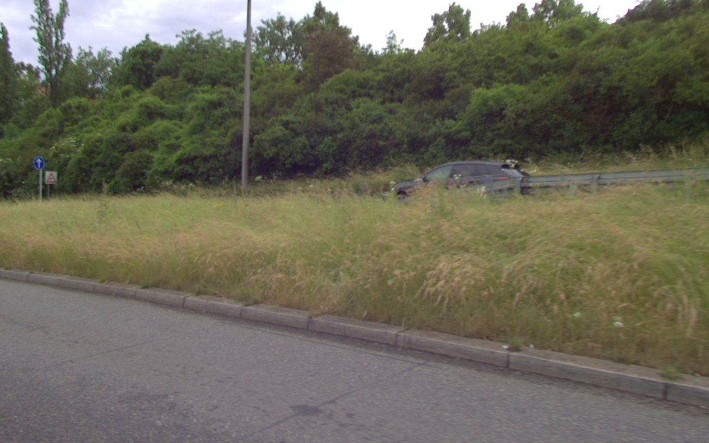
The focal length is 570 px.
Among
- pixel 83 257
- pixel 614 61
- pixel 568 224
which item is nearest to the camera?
pixel 568 224

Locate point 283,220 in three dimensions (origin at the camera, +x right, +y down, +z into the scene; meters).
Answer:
(-1.23, -0.02, 9.77)

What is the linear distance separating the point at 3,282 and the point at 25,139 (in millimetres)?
52776

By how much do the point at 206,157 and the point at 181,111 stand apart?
12479 mm

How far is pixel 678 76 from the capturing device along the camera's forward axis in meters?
20.2

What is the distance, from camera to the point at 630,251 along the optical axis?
5.78 meters

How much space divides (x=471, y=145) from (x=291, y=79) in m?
18.8

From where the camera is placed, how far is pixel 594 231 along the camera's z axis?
614 centimetres

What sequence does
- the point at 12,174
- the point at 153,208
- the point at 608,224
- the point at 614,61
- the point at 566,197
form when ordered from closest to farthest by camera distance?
1. the point at 608,224
2. the point at 566,197
3. the point at 153,208
4. the point at 614,61
5. the point at 12,174

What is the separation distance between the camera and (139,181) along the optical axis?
120 feet

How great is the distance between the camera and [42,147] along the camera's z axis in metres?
49.8

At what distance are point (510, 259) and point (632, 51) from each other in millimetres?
19535

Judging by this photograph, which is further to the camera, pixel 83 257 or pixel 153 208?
pixel 153 208

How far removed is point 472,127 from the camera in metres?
25.2

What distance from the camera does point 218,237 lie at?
9.16 metres

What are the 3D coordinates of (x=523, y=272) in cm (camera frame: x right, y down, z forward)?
(173, 51, 598)

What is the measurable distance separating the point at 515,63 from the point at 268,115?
573 inches

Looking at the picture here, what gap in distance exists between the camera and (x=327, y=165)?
2809 cm

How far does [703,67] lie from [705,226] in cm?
1706

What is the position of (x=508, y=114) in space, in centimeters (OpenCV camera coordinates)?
(630, -430, 2358)

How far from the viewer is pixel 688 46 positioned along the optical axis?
20540 mm

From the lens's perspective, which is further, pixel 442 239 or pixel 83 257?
pixel 83 257

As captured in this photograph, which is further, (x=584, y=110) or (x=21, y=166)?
(x=21, y=166)
